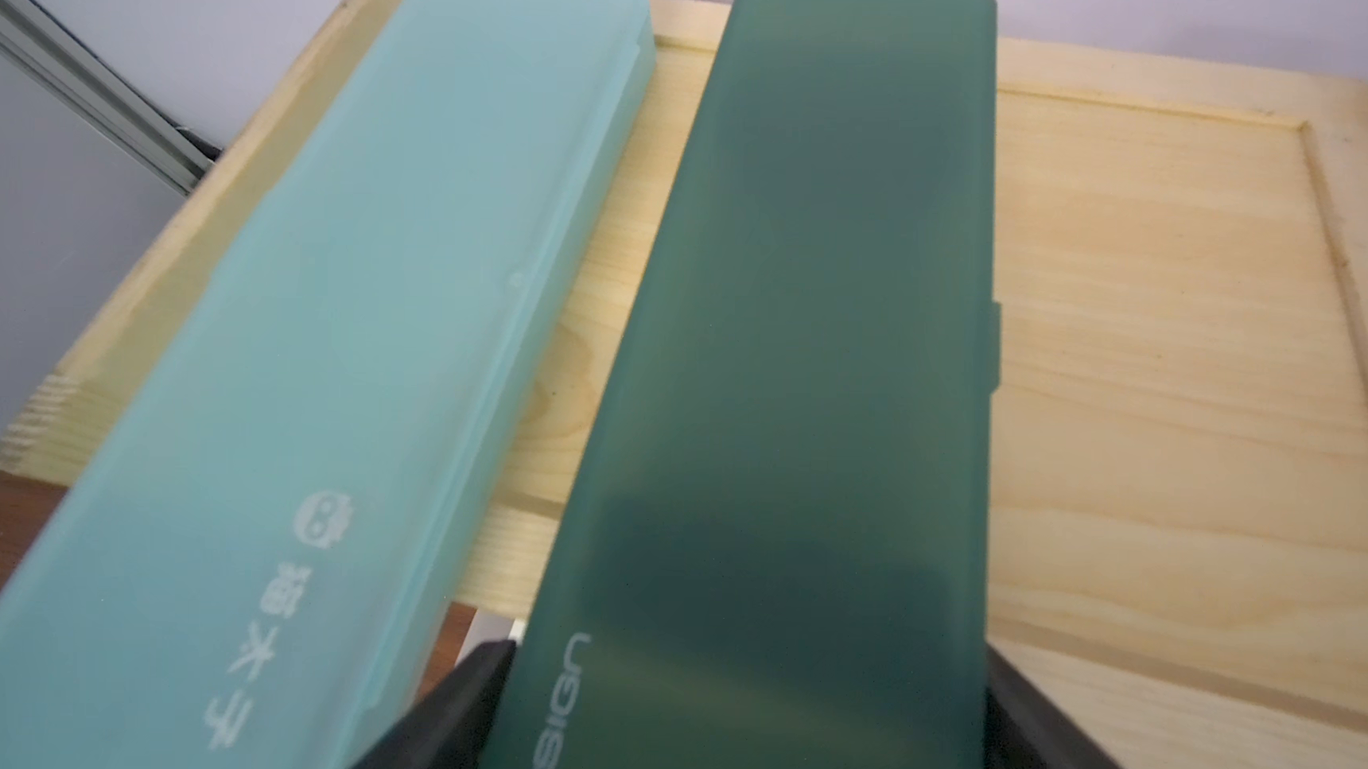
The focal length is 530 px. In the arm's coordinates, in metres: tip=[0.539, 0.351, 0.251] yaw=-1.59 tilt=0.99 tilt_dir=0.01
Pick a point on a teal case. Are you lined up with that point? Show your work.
Teal case: at (193, 655)
Where the gripper would land, going straight down: (711, 673)
Error right in the image ≈ -0.092 m
Error up in the image ≈ 0.001 m
Image right, in the arm's axes = (cos(yaw), sin(yaw)) = (cos(-1.59), sin(-1.59)) = (-0.019, -1.000)
Image up, in the arm's axes = (-sin(yaw), cos(yaw)) = (1.000, -0.019)
Move = error right * image right + error up * image up = -0.092 * (-0.019, -1.000) + 0.001 * (1.000, -0.019) = (0.003, 0.092) m
Target = tip + move = (0.539, 0.351) + (0.003, 0.092) = (0.542, 0.443) m
Distance to move = sqrt(0.003^2 + 0.092^2) = 0.092 m
Lined up (within 0.02 m)? 0.092 >= 0.02, so no
